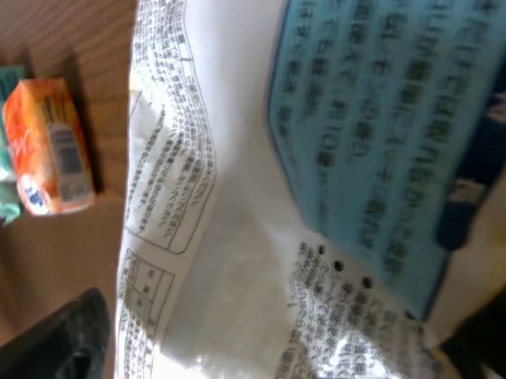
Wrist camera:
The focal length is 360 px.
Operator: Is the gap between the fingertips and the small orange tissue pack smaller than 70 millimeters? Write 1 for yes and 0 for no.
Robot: 0
